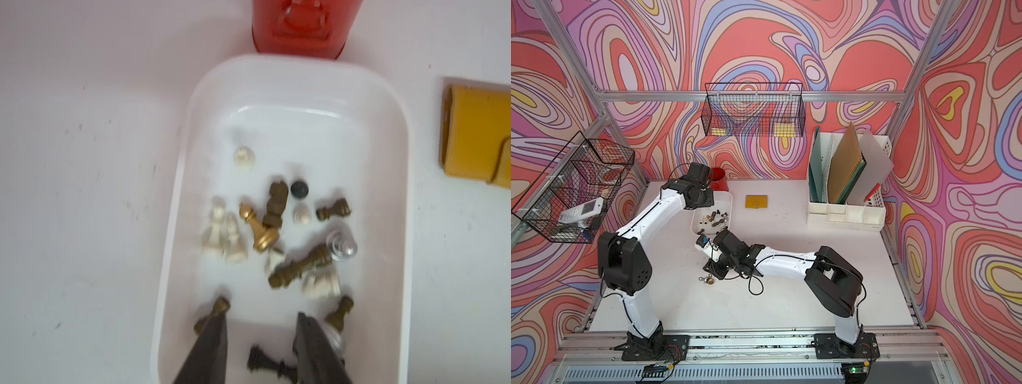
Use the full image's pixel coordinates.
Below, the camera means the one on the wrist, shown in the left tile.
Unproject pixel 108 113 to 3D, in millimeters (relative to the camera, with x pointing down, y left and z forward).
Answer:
(-71, 141, 279)

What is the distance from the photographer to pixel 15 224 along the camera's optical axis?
27.6cm

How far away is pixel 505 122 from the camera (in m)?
0.247

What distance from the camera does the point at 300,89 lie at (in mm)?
238

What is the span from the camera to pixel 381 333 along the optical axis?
227mm

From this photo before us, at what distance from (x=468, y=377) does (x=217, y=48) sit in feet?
1.141

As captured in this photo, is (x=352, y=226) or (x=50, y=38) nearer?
(x=352, y=226)

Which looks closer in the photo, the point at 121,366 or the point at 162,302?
the point at 162,302

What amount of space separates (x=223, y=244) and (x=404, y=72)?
8.89 inches

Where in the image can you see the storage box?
[291, 122]

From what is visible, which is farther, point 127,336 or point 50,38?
point 50,38

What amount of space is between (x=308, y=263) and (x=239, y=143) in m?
0.116

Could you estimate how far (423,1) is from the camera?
27.5cm

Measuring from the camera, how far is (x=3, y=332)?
0.886ft

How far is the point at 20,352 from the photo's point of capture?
26.8 centimetres

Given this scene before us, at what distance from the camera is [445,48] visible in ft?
0.888

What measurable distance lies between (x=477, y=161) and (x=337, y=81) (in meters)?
0.142

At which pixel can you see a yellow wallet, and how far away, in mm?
[507,137], 246 mm

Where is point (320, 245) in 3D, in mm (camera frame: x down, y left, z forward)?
(41, -55, 255)
